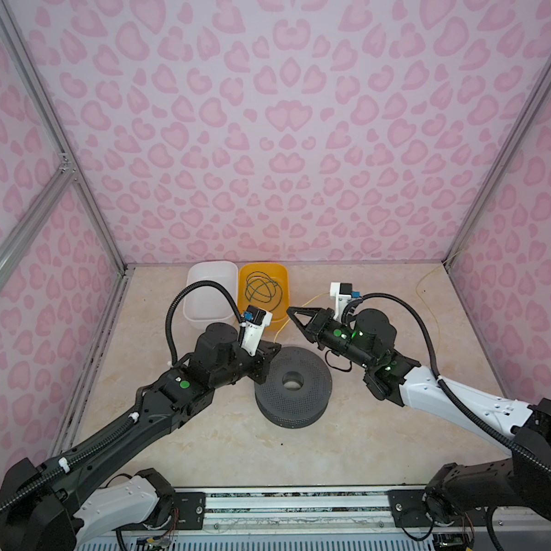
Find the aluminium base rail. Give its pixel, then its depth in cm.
(276, 519), 74.1 cm
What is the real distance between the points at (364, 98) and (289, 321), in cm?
59.5
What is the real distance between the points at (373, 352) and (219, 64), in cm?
72.8
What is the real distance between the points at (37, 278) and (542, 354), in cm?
127.6
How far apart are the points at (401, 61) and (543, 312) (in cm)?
70.4
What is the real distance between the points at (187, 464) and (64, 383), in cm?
42.1
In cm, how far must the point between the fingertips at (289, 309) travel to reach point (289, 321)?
3.0
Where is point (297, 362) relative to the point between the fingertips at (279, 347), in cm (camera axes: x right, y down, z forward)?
5.2, 6.5, 15.2
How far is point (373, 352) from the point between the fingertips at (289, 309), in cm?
21.4
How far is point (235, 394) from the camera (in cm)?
91.9
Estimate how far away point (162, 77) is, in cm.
82.0
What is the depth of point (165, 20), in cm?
74.1
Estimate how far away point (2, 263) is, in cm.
69.0
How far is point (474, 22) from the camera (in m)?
0.745
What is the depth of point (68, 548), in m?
0.436
